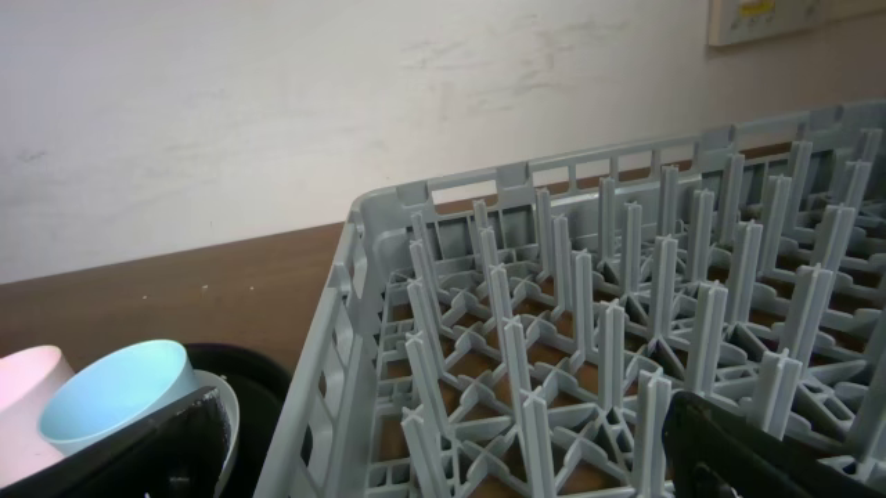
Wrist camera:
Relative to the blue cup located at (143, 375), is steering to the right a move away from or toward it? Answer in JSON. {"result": "away from"}
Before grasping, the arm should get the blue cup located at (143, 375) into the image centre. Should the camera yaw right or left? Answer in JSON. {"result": "left"}
